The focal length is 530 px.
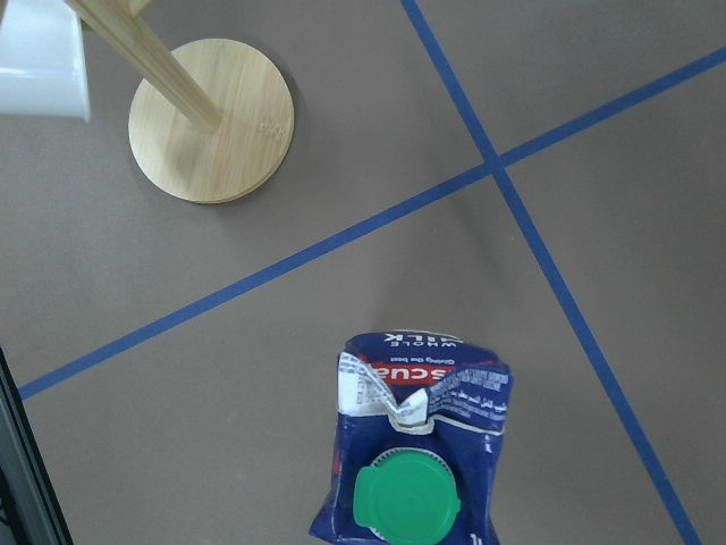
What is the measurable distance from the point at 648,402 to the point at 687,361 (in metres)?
0.039

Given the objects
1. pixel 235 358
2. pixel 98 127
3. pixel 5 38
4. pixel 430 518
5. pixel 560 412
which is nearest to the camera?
pixel 430 518

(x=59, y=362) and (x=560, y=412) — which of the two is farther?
(x=59, y=362)

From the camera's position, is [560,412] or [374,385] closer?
[374,385]

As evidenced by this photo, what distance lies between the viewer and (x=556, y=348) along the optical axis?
1.219ft

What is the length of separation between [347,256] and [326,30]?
7.10 inches

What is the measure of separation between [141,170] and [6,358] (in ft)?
0.599

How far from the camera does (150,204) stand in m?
0.416

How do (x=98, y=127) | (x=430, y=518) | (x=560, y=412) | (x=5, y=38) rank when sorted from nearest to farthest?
(x=430, y=518), (x=5, y=38), (x=560, y=412), (x=98, y=127)

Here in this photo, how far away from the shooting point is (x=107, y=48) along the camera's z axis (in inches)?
17.09

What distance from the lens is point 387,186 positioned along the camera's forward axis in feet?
1.301

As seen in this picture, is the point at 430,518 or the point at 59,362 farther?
the point at 59,362

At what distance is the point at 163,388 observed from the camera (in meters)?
0.400

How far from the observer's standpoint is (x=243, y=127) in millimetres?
401

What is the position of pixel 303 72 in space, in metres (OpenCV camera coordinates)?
(-0.047, -0.159, 0.413)

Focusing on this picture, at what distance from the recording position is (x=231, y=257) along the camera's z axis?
1.326 ft

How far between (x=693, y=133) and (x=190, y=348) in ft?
1.315

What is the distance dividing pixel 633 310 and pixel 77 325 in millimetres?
415

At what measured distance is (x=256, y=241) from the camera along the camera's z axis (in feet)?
1.324

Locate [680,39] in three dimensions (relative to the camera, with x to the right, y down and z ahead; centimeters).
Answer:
(23.2, -17.3, 38.4)

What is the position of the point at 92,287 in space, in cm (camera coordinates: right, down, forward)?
(-21.3, 1.0, 41.4)

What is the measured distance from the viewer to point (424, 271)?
0.387 m

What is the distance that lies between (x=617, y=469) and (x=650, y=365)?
0.075m
